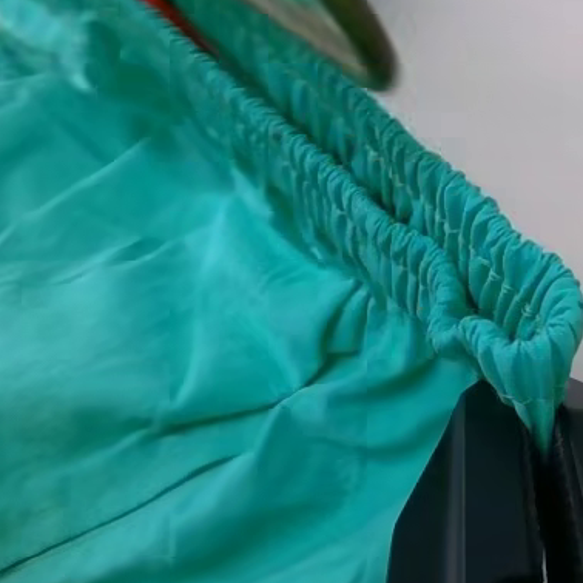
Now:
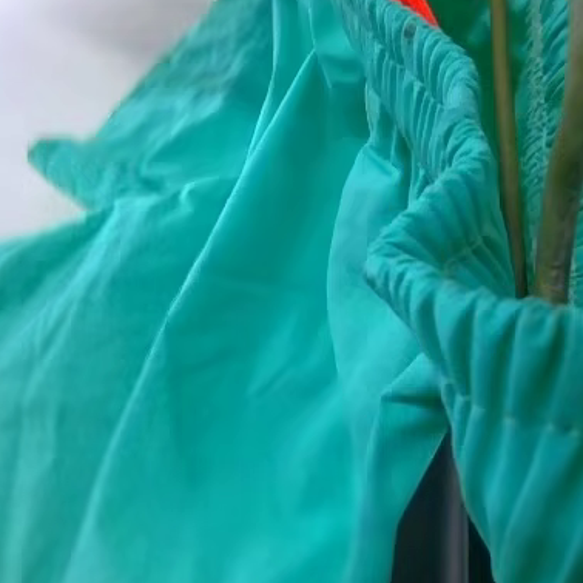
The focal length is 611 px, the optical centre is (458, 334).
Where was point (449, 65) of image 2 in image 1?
moved
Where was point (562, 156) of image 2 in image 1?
moved
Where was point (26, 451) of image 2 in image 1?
out of view
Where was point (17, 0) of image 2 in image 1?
out of view
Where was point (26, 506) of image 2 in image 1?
out of view
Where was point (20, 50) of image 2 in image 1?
out of view
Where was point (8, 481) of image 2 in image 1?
out of view
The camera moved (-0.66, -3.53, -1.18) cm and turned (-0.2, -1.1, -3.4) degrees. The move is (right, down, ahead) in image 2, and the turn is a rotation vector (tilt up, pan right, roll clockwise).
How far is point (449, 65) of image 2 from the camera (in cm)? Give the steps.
Match in image 1: it moved, so can't triangulate
Depth ~ 9.8 cm
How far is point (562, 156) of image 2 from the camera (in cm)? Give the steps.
Match in image 1: it moved, so can't triangulate
Depth ~ 7.0 cm
